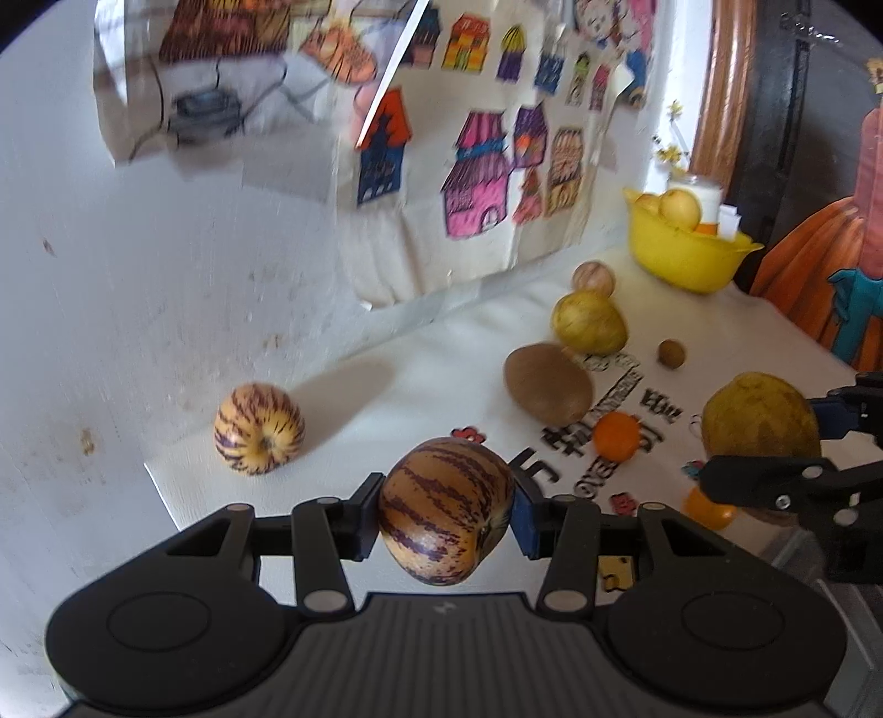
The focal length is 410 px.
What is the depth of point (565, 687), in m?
0.040
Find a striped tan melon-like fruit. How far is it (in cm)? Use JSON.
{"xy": [446, 500], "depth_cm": 11.6}
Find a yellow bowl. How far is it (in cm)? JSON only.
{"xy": [697, 263], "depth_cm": 44.3}
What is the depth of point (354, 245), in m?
0.259
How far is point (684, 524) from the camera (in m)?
0.081
